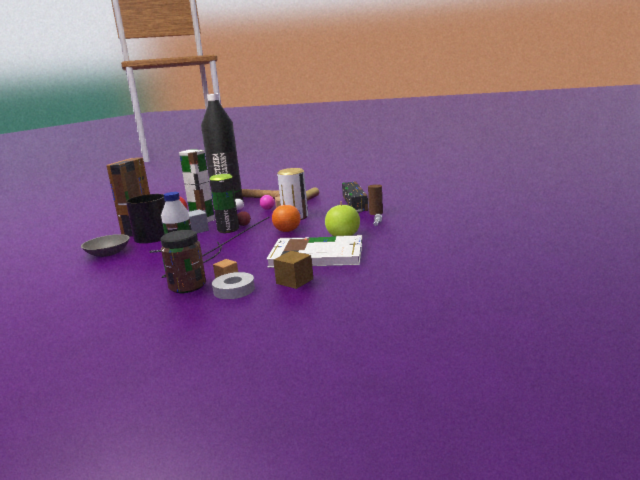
narrower than 11 cm, the jar located at (183, 261)? (yes/no) Answer: Yes
In the real world, how long is the jar located at (183, 261)? Answer: 10.7 cm
which one closer to camera, the cylinder located at (375, 199) or the block located at (225, 267)? Answer: The block
